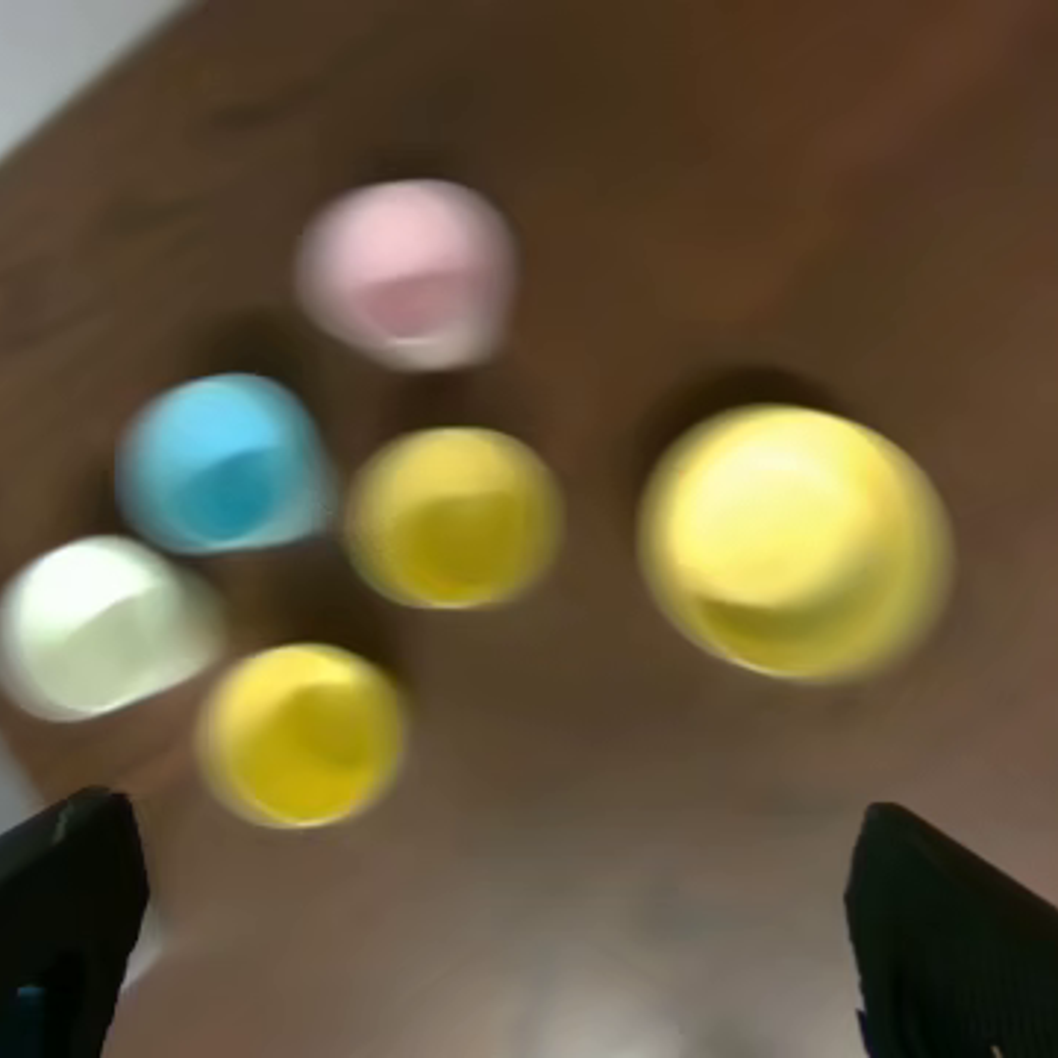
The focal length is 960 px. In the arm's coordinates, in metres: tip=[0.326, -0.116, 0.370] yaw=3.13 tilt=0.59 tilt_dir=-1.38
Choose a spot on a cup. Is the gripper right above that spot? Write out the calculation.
Cup: at (110, 618)
Where the gripper would land: (591, 712)
Offset right in the picture ≈ -0.230 m
Offset up in the picture ≈ 0.042 m
Picture right, in the arm's axes = (cos(yaw), sin(yaw)) = (cos(3.13), sin(3.13)) = (-1.000, 0.012)
Picture up, in the arm's axes = (-sin(yaw), cos(yaw)) = (-0.012, -1.000)
Move = offset right * picture right + offset up * picture up = -0.230 * (-1.000, 0.012) + 0.042 * (-0.012, -1.000) = (0.229, -0.045) m
New position = tip + move = (0.326, -0.116) + (0.229, -0.045) = (0.555, -0.161) m
Distance to move = sqrt(0.229^2 + (-0.045)^2) = 0.233 m
Lined up (within 0.02 m)? 0.233 >= 0.02, so no
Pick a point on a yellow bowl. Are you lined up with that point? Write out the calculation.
Yellow bowl: at (794, 524)
Where the gripper would land: (591, 712)
Offset right in the picture ≈ 0.100 m
Offset up in the picture ≈ 0.091 m
Picture right, in the arm's axes = (cos(yaw), sin(yaw)) = (cos(3.13), sin(3.13)) = (-1.000, 0.012)
Picture up, in the arm's axes = (-sin(yaw), cos(yaw)) = (-0.012, -1.000)
Move = offset right * picture right + offset up * picture up = 0.100 * (-1.000, 0.012) + 0.091 * (-0.012, -1.000) = (-0.101, -0.090) m
New position = tip + move = (0.326, -0.116) + (-0.101, -0.090) = (0.225, -0.206) m
Distance to move = sqrt((-0.101)^2 + (-0.090)^2) = 0.135 m
Lined up (within 0.02 m)? 0.135 >= 0.02, so no
